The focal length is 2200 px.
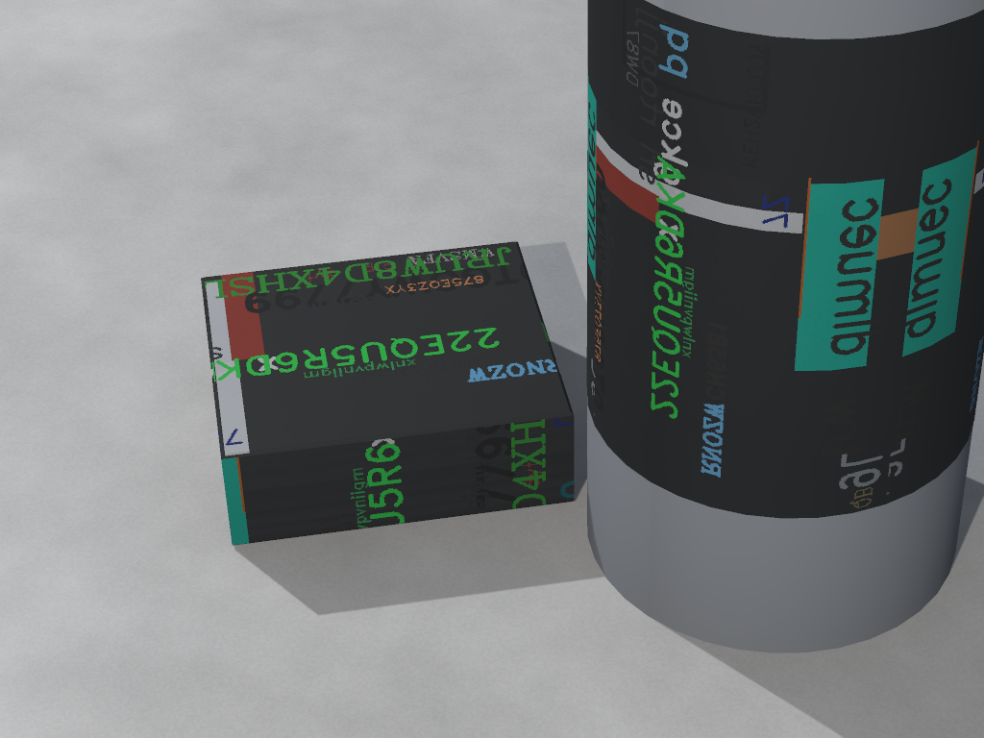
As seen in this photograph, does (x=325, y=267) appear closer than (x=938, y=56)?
No

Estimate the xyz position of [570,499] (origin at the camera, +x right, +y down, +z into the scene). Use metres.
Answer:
(0.019, 0.032, 0.535)

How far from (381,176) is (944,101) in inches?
10.65

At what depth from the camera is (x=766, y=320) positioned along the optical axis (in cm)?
43.9

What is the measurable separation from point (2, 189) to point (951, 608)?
1.028 ft

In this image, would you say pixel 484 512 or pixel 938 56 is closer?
pixel 938 56

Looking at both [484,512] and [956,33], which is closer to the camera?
[956,33]

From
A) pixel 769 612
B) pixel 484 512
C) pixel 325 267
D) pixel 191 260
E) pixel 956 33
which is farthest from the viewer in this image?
pixel 191 260

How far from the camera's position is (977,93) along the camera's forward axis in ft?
1.38

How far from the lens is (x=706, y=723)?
47.7cm

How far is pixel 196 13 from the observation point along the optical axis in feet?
2.43

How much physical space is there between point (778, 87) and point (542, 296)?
205 mm

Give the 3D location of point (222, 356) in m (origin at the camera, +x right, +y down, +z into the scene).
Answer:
(-0.066, -0.003, 0.540)

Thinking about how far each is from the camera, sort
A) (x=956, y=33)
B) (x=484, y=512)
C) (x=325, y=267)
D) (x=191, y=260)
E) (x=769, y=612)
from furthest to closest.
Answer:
(x=191, y=260) → (x=325, y=267) → (x=484, y=512) → (x=769, y=612) → (x=956, y=33)

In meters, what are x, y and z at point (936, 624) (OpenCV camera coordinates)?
(0.101, 0.058, 0.500)

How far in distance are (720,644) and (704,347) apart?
0.268ft

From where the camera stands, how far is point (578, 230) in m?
0.63

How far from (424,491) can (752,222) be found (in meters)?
0.13

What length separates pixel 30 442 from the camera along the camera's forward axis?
1.837ft

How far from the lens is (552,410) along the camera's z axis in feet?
1.71

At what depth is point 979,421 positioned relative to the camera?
55.8 centimetres

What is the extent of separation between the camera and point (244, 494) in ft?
1.70

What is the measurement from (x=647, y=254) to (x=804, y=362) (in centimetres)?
3.9
